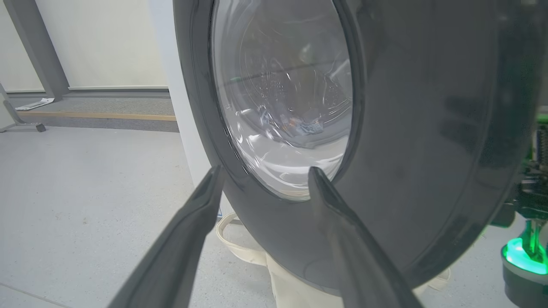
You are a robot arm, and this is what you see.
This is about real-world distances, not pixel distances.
Q1. Between the spot at (130, 74) and the spot at (112, 147), what's the distance? A rough figure will do.
A1. 56 cm

Q2. Which one is more in the foreground, the spot at (130, 74) or the spot at (263, 290)?
A2. the spot at (263, 290)

Q3. how far the spot at (75, 79) from the spot at (59, 170)
A rough figure will do.
A3. 93 cm

